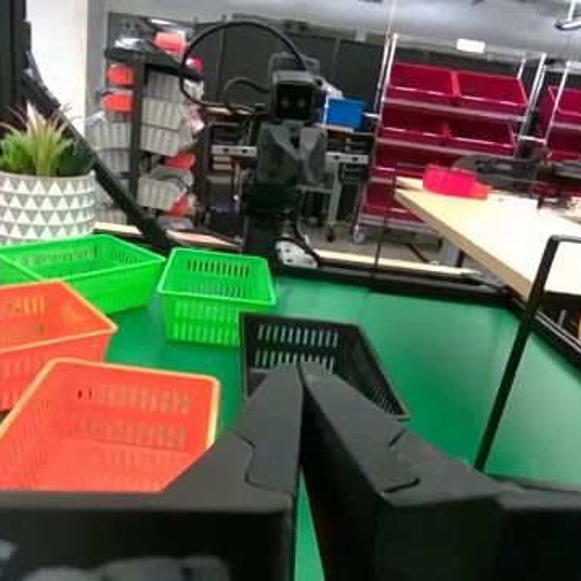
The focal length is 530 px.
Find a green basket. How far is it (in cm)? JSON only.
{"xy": [215, 283], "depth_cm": 62.5}
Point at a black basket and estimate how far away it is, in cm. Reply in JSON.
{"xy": [283, 339], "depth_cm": 47.0}
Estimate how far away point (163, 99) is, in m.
2.77
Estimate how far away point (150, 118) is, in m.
2.82
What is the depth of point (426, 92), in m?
4.57
